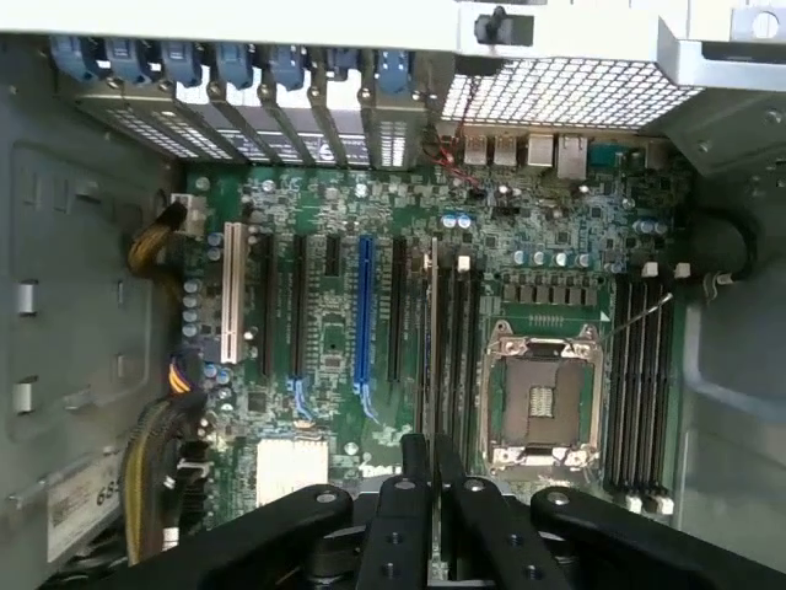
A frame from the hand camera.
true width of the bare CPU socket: 3 inches
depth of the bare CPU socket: 12 inches
